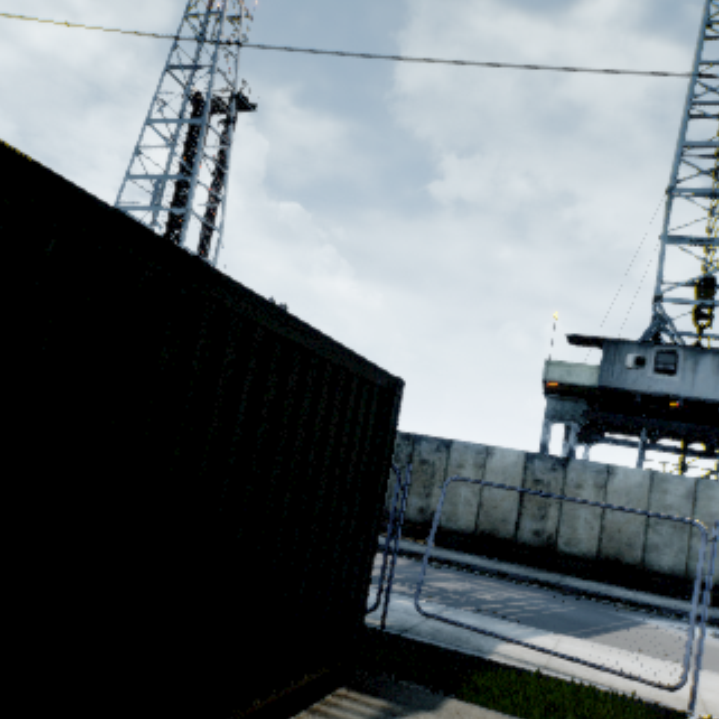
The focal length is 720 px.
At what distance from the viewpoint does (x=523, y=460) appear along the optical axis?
22443 millimetres

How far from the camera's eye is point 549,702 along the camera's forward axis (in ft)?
24.1

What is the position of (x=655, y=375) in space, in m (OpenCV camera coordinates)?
(10.31, 0.64, 24.95)

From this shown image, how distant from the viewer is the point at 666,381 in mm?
24795

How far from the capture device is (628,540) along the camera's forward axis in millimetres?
20944

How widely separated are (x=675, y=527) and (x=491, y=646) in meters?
13.2

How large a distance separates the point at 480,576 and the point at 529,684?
10.8 metres

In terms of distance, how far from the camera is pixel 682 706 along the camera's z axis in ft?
27.0

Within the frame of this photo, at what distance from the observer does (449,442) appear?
919 inches

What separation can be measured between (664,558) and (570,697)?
1448 cm

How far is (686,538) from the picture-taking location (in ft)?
67.1

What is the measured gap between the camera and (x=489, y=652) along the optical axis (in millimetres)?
9203

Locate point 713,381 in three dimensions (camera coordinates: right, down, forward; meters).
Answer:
(12.01, 0.85, 24.28)

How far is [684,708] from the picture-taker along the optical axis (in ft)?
26.8

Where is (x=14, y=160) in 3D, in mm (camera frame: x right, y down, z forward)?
(-1316, -751, 2749)
